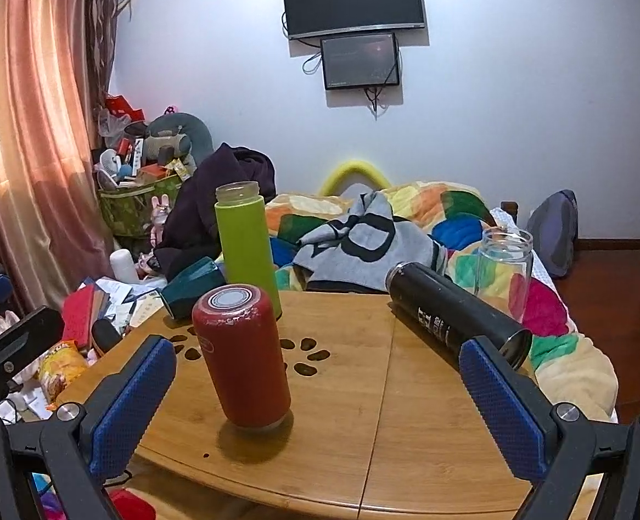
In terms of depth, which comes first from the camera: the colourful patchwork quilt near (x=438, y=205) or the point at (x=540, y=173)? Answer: the colourful patchwork quilt near (x=438, y=205)
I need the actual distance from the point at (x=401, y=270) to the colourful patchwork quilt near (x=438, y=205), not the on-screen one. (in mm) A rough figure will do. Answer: I get 651mm.
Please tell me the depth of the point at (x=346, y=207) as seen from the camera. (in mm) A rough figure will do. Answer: I'd say 1156mm.
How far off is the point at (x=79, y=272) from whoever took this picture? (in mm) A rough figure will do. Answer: I'd estimate 1584mm.
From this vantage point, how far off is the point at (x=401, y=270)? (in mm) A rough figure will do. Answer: It's 420mm away.
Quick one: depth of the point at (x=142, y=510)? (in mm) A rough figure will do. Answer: About 232mm from the camera.
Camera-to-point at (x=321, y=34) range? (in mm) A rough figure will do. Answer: About 1508mm from the camera.
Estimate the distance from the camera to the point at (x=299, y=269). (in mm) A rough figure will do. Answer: Somewhere near 757mm.
